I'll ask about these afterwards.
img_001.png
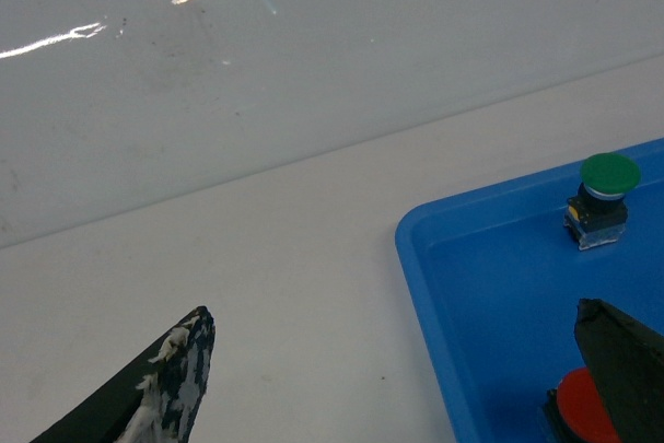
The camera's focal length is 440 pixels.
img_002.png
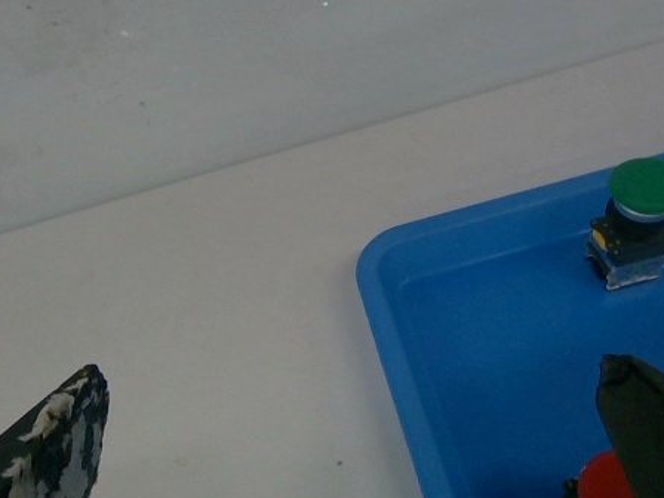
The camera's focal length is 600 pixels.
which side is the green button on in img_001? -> Right
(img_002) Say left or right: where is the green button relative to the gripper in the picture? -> Right
